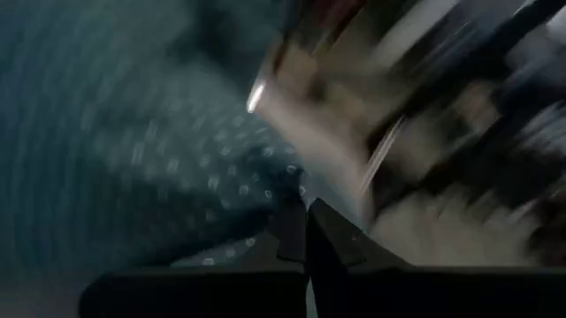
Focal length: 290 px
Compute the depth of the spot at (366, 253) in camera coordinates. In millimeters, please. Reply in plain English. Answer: Along the camera's viewing axis, the spot at (366, 253) is 64 mm out.
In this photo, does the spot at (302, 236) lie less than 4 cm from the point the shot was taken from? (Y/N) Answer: N
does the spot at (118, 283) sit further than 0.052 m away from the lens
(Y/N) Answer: N
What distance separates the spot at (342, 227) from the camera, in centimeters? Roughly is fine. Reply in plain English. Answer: Looking through the camera, the spot at (342, 227) is about 8 cm away.
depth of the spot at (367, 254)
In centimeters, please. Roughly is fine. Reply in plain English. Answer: From the lens, the spot at (367, 254) is about 6 cm away.
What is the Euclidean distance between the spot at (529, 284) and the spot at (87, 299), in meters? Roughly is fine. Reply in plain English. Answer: The vector from the spot at (529, 284) to the spot at (87, 299) has a length of 0.06 m.
